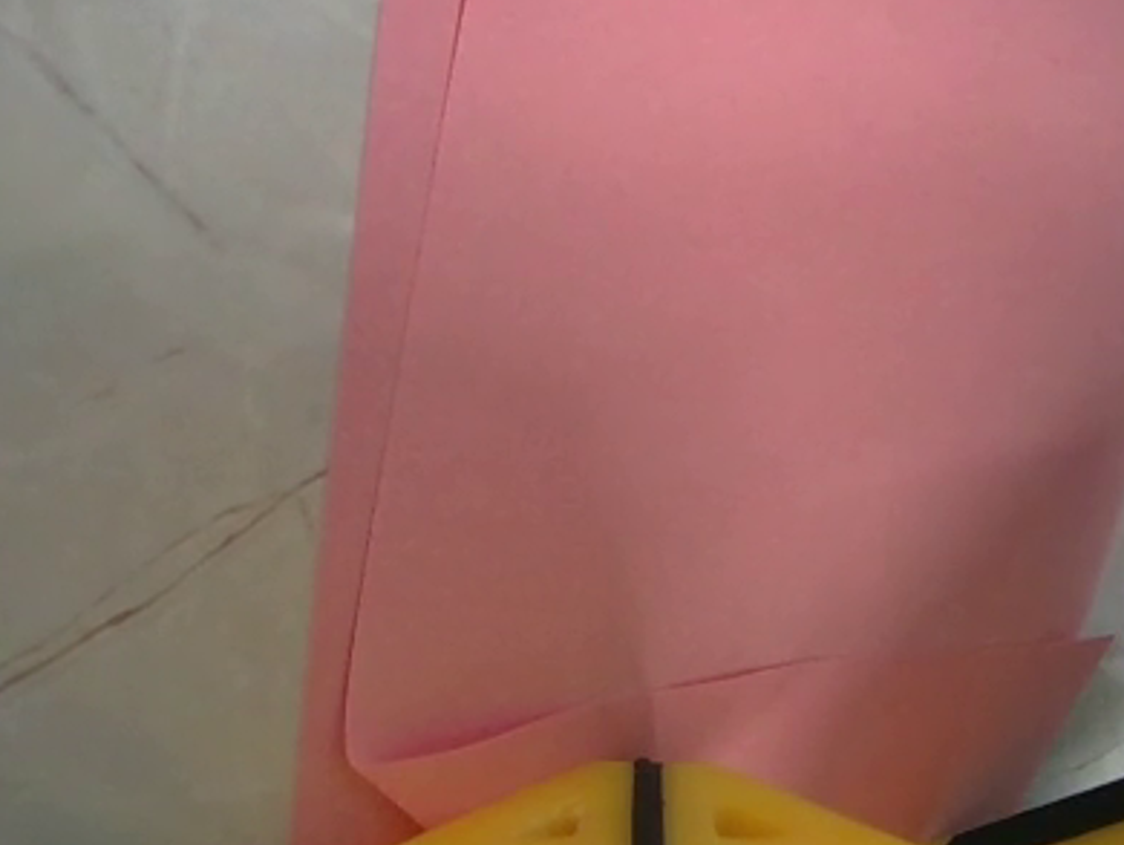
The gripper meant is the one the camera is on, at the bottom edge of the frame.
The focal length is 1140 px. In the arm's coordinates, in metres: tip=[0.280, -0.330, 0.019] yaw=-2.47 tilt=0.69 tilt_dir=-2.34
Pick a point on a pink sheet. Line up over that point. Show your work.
Pink sheet: at (868, 24)
Where the gripper would land: (631, 811)
Offset right in the image ~ 0.020 m
Offset up in the image ~ 0.062 m
Image right, in the arm's axes = (cos(yaw), sin(yaw)) = (cos(-2.47), sin(-2.47)) = (-0.783, -0.622)
Image up, in the arm's axes = (-sin(yaw), cos(yaw)) = (0.622, -0.783)
Move = offset right * image right + offset up * image up = 0.020 * (-0.783, -0.622) + 0.062 * (0.622, -0.783) = (0.023, -0.061) m
Target = tip + move = (0.280, -0.330) + (0.023, -0.061) = (0.303, -0.391) m
Length of the move = sqrt(0.023**2 + (-0.061)**2) = 0.065 m
Lined up already (within 0.02 m)? 0.065 >= 0.02, so no
